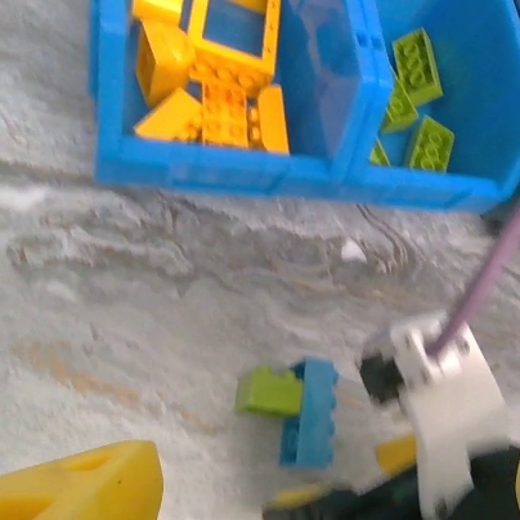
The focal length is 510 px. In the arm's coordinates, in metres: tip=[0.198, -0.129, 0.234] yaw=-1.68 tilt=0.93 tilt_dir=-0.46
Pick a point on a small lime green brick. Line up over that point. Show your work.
Small lime green brick: at (416, 62)
Where the gripper would land: (168, 485)
Gap right in the image ≈ 0.170 m
Gap up in the image ≈ 0.363 m
Image right, in the arm's axes = (cos(yaw), sin(yaw)) = (cos(-1.68), sin(-1.68)) = (-0.109, -0.994)
Image up, in the arm's axes = (-sin(yaw), cos(yaw)) = (0.994, -0.109)
Move = gap right * image right + gap up * image up = 0.170 * (-0.109, -0.994) + 0.363 * (0.994, -0.109) = (0.342, -0.209) m
Target = tip + move = (0.198, -0.129) + (0.342, -0.209) = (0.540, -0.338) m
Distance to move = sqrt(0.342^2 + (-0.209)^2) = 0.401 m
Lined up before the move (within 0.02 m)? 0.401 >= 0.02, so no
